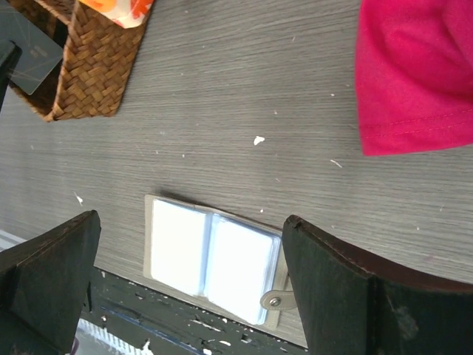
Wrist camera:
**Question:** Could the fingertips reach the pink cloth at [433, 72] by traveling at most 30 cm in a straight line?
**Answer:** yep

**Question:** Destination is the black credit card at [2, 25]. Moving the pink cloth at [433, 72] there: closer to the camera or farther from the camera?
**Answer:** farther

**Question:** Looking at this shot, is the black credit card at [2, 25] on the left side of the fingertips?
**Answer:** yep

